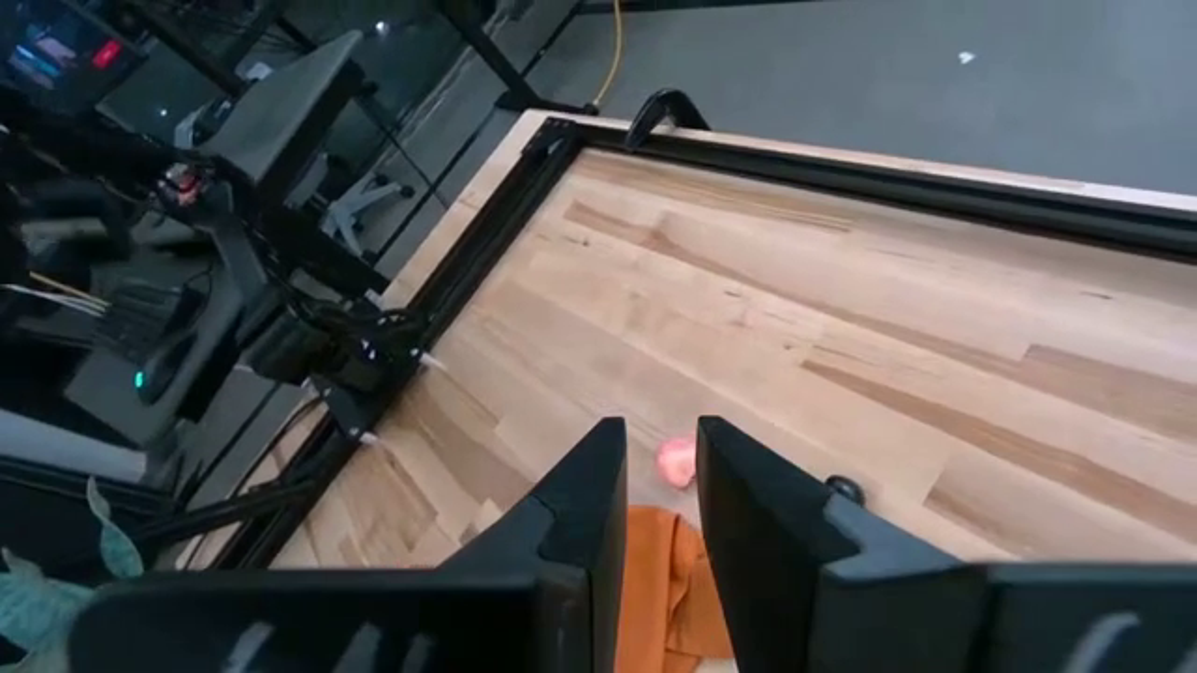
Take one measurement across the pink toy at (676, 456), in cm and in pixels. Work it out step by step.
Actual span ≈ 3.3 cm
Opposite edges: (676, 438), (676, 486)
Span in pixels = 486 - 438 = 48 px
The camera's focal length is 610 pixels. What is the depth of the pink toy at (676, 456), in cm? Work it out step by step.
Depth = focal length × actual span / span in pixels = 610 × 3.3 / 48 = 41.9 cm
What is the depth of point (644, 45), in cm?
256.0
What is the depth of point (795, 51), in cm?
199.4
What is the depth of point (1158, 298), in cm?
32.6
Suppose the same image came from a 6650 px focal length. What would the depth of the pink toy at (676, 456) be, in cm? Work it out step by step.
Depth = focal length × actual span / span in pixels = 6650 × 3.3 / 48 = 457.2 cm
